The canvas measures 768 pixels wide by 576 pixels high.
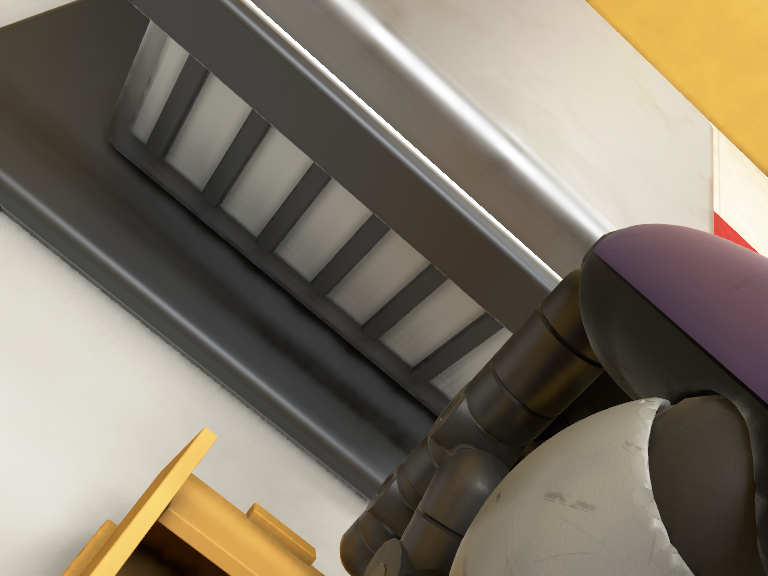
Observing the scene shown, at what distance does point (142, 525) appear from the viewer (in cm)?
27.8

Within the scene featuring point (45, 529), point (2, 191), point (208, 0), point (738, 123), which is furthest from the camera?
point (738, 123)

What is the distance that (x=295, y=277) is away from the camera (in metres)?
0.526

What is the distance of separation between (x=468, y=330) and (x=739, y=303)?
0.348m

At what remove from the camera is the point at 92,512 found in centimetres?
41.4

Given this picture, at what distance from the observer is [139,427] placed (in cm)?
45.8

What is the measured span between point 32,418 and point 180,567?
0.429ft

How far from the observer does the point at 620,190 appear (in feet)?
1.510

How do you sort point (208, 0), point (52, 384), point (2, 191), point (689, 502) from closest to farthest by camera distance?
point (689, 502) → point (208, 0) → point (52, 384) → point (2, 191)

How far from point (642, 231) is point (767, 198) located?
5137 mm

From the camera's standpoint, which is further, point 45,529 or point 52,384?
point 52,384

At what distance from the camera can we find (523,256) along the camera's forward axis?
34.7 cm

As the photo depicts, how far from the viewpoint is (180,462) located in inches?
11.83

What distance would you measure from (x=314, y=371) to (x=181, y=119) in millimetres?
209

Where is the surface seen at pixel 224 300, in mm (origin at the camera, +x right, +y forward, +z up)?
(-121, 516, -10)

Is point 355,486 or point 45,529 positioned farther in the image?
point 355,486

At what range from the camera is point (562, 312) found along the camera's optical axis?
0.215m

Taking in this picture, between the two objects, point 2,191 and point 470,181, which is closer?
point 470,181

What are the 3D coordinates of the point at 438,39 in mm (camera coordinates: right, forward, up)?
(34, 426, 156)

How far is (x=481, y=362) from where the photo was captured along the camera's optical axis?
501mm

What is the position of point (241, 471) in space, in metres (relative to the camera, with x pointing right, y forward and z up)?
(-0.101, 0.483, -0.131)

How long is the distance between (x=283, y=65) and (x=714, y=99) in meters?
5.138

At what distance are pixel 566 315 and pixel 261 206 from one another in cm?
32.1
